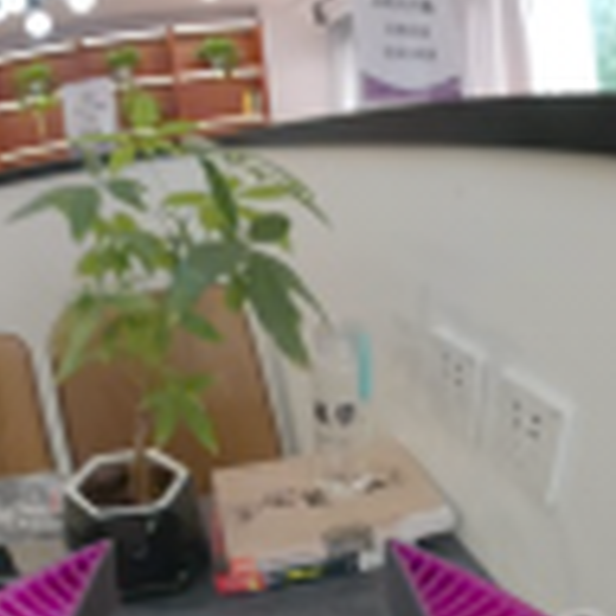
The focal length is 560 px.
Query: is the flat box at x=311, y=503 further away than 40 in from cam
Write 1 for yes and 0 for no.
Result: 0
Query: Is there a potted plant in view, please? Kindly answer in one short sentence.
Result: Yes, there is a potted plant in view.
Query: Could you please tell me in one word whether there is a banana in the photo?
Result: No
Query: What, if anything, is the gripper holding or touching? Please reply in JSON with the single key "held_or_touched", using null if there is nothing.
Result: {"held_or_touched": null}
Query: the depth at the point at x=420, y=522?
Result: 21.2 in
